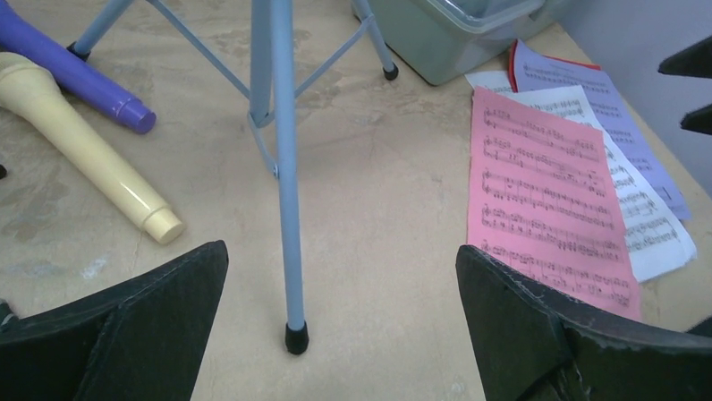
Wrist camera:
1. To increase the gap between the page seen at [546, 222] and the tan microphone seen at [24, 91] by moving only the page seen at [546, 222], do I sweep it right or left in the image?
right
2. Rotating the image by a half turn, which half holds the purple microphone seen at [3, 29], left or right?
right
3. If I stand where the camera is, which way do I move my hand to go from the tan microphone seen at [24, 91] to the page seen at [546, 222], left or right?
right
